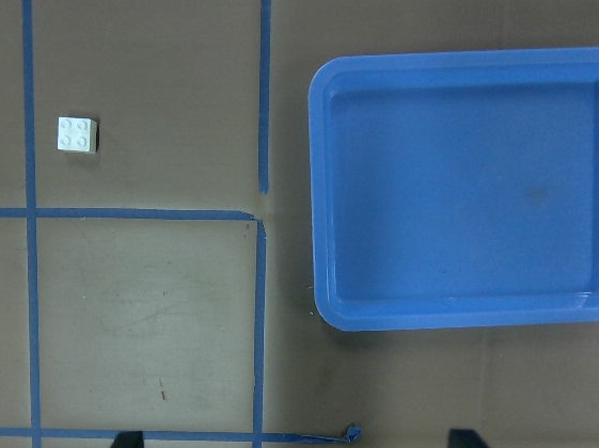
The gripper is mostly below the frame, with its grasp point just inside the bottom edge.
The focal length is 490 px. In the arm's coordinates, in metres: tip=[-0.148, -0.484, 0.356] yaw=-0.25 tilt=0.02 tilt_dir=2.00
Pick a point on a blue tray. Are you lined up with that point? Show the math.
Blue tray: pixel (455, 187)
Spot straight below the gripper: (276, 281)
Offset right in the picture ≈ 0.185 m
Offset up in the picture ≈ 0.098 m
Picture right, in the arm's axes = (cos(yaw), sin(yaw)) = (cos(-0.25), sin(-0.25)) = (0.969, -0.247)
Picture up, in the arm's axes = (-sin(yaw), cos(yaw)) = (0.247, 0.969)
Move = offset right × picture right + offset up × picture up = 0.185 × (0.969, -0.247) + 0.098 × (0.247, 0.969) = (0.203, 0.049) m
Goal = tip + move = (-0.148, -0.484) + (0.203, 0.049) = (0.055, -0.435) m
Distance to move = √(0.203² + 0.049²) = 0.209 m
Lined up (within 0.02 m)? 0.209 ≥ 0.02, so no
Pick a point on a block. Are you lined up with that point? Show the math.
Block: pixel (76, 130)
Spot straight below the gripper: (276, 281)
Offset right in the picture ≈ -0.200 m
Offset up in the picture ≈ 0.155 m
Picture right, in the arm's axes = (cos(yaw), sin(yaw)) = (cos(-0.25), sin(-0.25)) = (0.969, -0.247)
Picture up, in the arm's axes = (-sin(yaw), cos(yaw)) = (0.247, 0.969)
Move = offset right × picture right + offset up × picture up = -0.200 × (0.969, -0.247) + 0.155 × (0.247, 0.969) = (-0.156, 0.200) m
Goal = tip + move = (-0.148, -0.484) + (-0.156, 0.200) = (-0.304, -0.284) m
Distance to move = √((-0.156)² + 0.200²) = 0.254 m
Lined up (within 0.02 m)? 0.254 ≥ 0.02, so no
